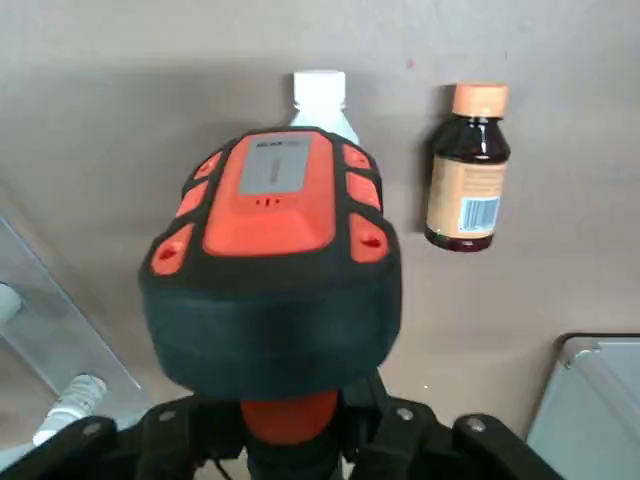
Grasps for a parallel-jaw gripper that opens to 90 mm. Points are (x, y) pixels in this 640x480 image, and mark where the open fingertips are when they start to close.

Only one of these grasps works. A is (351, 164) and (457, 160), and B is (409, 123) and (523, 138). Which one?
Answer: B

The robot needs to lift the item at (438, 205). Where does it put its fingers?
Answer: [[403, 168], [509, 177]]

